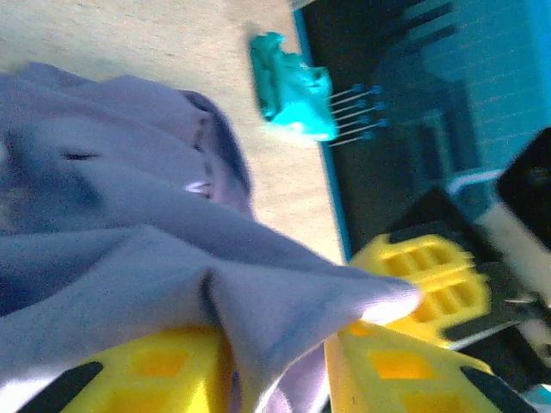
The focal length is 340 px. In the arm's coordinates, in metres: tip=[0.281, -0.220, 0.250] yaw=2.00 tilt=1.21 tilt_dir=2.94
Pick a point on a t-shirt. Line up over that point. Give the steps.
T-shirt: at (258, 292)
Where the gripper would land: left of the picture
Gap right in the picture ≈ -0.019 m (measured in the arm's xy plane; from this camera angle, the point appears right of the landing spot)
Gap up in the picture ≈ 0.007 m
Picture right, in the arm's axes = (cos(yaw), sin(yaw)) = (cos(2.00), sin(2.00)) = (-0.416, 0.909)
Picture up, in the arm's axes = (-sin(yaw), cos(yaw)) = (-0.909, -0.416)
Move = gap right × picture right + gap up × picture up = -0.019 × (-0.416, 0.909) + 0.007 × (-0.909, -0.416) = (0.002, -0.020) m
Goal = tip + move = (0.281, -0.220) + (0.002, -0.020) = (0.283, -0.240) m
Distance to move = √(0.002² + (-0.020)²) = 0.02010 m
Lined up before moving (within 0.02 m)? 0.02010 ≥ 0.02, so no
